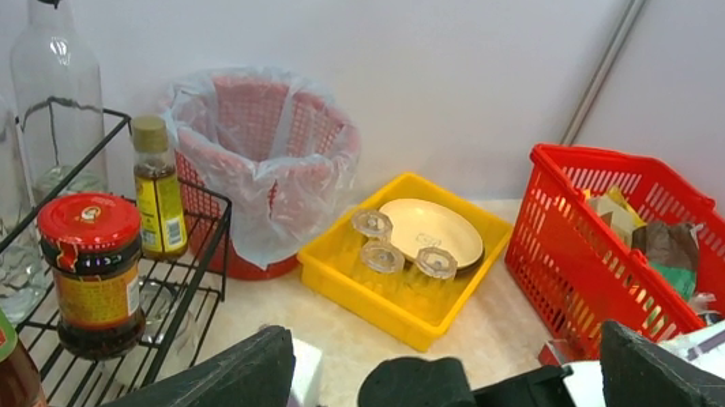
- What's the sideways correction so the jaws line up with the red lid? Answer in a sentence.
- The sideways correction needed to align the end effector with the red lid is 26.5 centimetres to the left.
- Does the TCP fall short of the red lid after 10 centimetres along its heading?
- Yes
